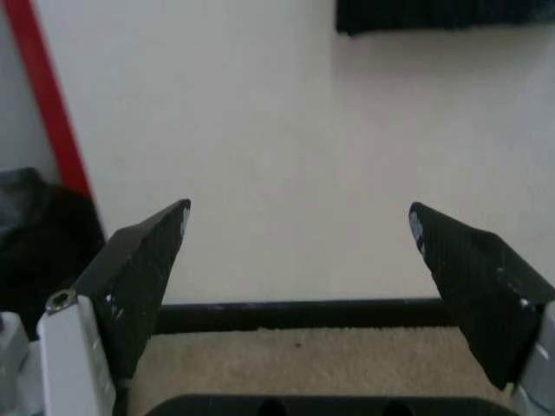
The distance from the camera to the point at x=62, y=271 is 48.8 centimeters.
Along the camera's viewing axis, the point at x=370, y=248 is 49.1 centimeters out.
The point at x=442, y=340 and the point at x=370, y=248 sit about 20.7 centimeters from each other.
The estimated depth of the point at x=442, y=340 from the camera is 53.1 centimeters.
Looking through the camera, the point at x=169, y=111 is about 40.7 centimeters away.
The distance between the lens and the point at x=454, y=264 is 9.5 centimeters.
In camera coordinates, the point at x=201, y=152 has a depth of 42.9 centimeters.
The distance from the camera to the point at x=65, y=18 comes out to 36.2 centimeters.
